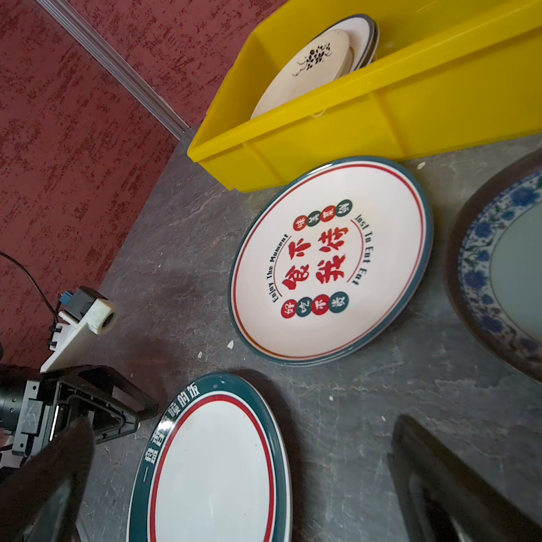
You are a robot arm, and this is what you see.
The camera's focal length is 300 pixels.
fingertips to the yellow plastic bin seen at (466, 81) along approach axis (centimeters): 17
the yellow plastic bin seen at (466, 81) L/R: right
